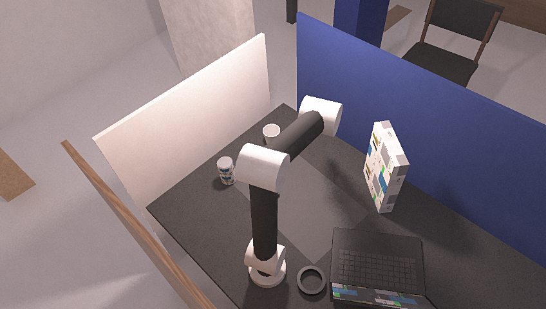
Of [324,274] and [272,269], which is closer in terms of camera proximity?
[272,269]

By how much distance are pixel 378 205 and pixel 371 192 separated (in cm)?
8.2

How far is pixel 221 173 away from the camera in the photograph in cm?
150.3

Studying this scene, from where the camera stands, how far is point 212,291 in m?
2.06

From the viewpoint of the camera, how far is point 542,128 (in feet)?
3.64

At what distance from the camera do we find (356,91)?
1.59 meters

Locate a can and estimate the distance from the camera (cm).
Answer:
(226, 170), 148.1 cm

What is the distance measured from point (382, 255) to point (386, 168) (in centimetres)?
31.7

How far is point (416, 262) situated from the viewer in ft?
4.27

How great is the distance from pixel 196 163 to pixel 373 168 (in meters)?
0.84

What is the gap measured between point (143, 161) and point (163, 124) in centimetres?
18.1

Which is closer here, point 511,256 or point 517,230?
point 511,256

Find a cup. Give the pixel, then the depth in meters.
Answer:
(270, 132), 1.692 meters

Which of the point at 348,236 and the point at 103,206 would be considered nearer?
the point at 348,236

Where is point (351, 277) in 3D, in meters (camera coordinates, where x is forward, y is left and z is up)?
(1.281, -0.273, -0.425)

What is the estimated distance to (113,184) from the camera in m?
2.55

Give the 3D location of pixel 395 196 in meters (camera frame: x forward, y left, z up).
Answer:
(1.353, -0.446, -0.152)

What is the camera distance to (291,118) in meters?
1.79

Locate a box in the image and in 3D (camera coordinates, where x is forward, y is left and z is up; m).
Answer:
(385, 167), at (1.285, -0.390, -0.044)

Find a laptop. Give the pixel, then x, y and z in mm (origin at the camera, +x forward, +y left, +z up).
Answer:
[377,270], at (1290, -365, -405)

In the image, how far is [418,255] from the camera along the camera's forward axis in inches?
51.81
